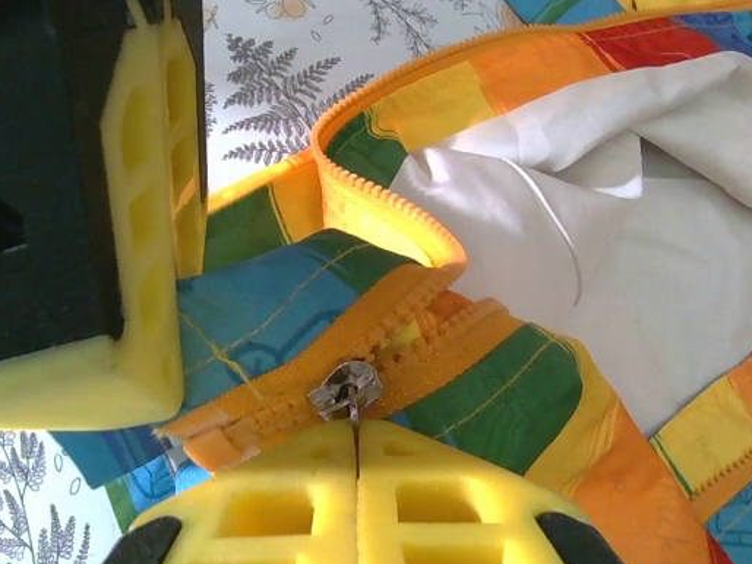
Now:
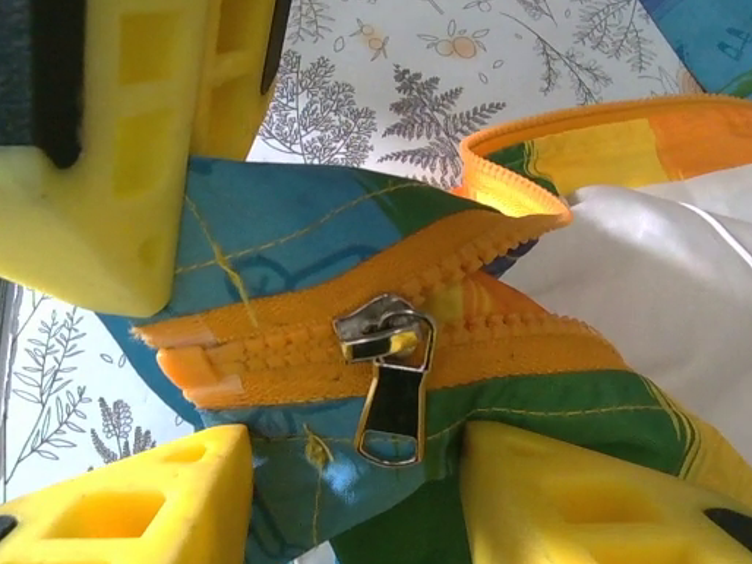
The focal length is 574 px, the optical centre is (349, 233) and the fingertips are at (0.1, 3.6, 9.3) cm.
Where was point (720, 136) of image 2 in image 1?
[533, 66]
